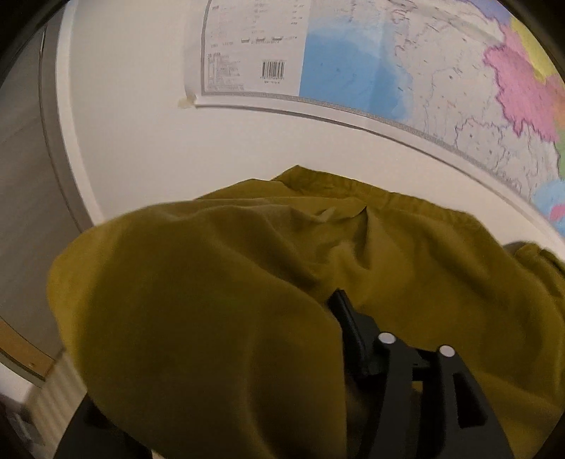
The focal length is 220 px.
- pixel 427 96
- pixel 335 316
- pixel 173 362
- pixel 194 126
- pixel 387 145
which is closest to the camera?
pixel 173 362

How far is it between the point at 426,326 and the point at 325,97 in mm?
188

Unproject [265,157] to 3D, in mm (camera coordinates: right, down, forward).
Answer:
(-19, -90, 219)

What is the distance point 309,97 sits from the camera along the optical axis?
158mm

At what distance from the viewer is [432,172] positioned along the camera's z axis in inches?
5.99

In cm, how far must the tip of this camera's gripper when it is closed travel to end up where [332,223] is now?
6.0

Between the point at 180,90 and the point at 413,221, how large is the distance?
11.29 inches

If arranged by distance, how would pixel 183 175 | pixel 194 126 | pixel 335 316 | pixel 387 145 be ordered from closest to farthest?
pixel 335 316, pixel 387 145, pixel 194 126, pixel 183 175

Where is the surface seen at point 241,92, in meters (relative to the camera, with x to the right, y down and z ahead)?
(-0.041, -0.148, 0.176)

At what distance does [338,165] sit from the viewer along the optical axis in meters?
0.192

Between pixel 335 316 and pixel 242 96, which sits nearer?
pixel 335 316

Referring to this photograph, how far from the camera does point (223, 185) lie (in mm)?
271

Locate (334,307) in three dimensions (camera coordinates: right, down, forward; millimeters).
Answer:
(23, 29, 92)

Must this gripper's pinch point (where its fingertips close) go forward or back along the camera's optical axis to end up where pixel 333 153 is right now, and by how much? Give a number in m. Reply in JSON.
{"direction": "forward", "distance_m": 0.056}

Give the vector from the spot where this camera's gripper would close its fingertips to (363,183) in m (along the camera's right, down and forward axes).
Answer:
(0.075, -0.089, 0.057)

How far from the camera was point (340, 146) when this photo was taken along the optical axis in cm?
17.8

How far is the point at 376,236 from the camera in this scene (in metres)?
0.135

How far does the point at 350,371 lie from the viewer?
65 mm

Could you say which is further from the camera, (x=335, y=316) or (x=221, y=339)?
(x=335, y=316)

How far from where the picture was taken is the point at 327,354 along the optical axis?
2.67 inches

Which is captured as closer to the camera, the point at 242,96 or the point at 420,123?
the point at 420,123

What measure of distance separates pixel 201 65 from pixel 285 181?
16.7 centimetres

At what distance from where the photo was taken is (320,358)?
0.066m

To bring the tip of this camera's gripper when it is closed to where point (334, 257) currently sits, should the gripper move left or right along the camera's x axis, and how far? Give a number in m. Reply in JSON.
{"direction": "right", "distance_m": 0.029}

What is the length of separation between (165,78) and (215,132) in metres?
0.116

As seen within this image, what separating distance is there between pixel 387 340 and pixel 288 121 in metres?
0.191

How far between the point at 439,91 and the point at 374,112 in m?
0.062
